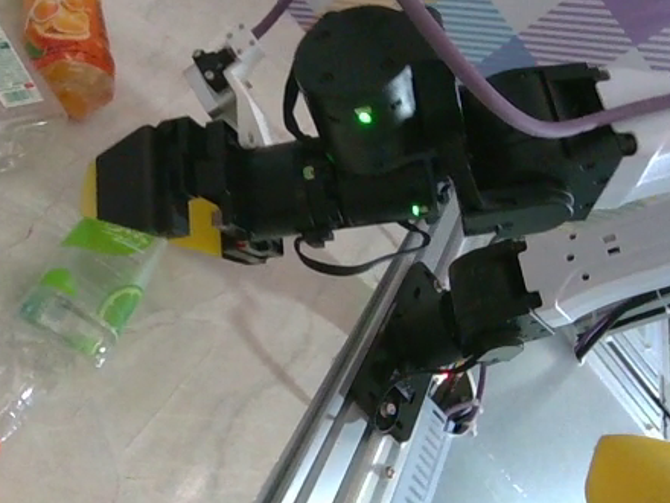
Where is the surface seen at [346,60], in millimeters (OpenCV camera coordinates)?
(5, -85, 264)

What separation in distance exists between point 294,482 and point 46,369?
0.650ft

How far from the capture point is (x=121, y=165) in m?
0.314

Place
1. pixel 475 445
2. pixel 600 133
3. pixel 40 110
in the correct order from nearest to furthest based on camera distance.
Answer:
pixel 600 133 < pixel 40 110 < pixel 475 445

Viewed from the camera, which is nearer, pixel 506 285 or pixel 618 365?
pixel 506 285

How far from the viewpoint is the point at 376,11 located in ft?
0.897

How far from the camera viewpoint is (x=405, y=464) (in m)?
0.526

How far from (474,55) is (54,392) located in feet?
1.986

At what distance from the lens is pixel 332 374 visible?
20.08 inches

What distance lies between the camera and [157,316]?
0.414 meters

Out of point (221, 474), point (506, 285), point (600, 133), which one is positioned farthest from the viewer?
point (506, 285)

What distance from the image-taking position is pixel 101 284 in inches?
12.98

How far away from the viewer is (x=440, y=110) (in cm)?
27.4

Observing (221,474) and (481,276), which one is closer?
(221,474)

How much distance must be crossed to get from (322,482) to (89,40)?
36.0 centimetres

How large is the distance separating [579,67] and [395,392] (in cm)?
32.5

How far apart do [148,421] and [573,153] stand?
29.3cm

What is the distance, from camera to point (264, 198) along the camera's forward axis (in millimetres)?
332

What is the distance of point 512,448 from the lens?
2.112ft

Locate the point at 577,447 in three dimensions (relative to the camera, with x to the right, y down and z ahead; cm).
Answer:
(28.7, 23.2, 73.7)

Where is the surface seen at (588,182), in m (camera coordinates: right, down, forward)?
(0.123, -0.034, 0.301)

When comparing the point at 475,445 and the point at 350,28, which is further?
the point at 475,445

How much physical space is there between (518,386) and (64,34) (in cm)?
58.5
